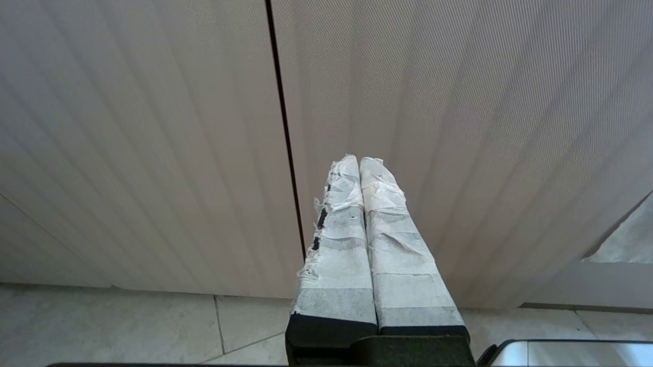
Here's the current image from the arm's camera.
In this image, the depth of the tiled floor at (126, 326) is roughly 70.9 centimetres.
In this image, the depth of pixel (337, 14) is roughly 25.0 centimetres.
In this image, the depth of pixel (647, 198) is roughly 40.2 centimetres.
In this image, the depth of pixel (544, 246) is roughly 47.2 centimetres.
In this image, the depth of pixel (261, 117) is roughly 32.9 centimetres.
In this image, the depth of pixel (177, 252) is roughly 56.9 centimetres.
